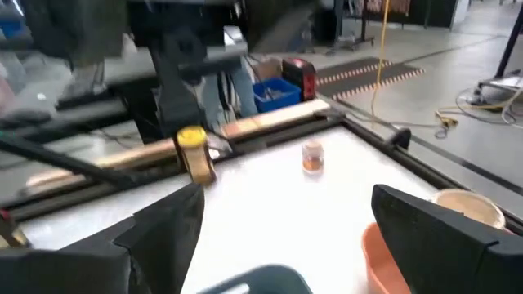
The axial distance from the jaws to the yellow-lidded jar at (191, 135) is 36.4 cm.
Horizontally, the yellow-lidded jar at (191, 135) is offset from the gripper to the left.
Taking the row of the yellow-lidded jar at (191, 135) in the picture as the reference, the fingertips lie below it.
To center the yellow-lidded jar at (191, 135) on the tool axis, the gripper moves 14.3 cm to the left and 9.3 cm down.
